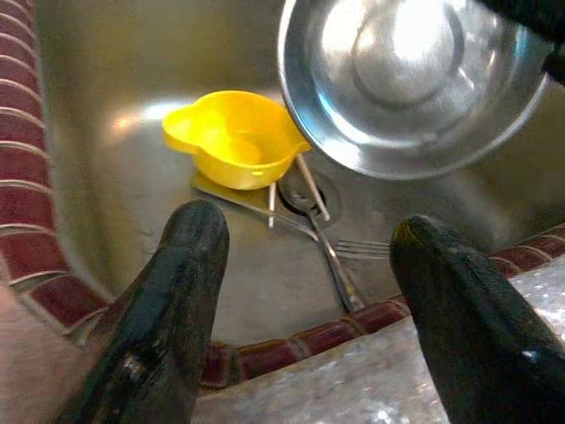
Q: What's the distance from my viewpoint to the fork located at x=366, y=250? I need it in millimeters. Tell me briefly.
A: About 343 mm.
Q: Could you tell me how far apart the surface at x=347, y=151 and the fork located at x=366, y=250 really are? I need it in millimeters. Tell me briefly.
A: Around 137 mm, point to point.
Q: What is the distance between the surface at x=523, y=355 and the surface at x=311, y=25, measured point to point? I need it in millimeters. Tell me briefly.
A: About 203 mm.
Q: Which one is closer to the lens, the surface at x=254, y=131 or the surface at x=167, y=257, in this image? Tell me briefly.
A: the surface at x=167, y=257
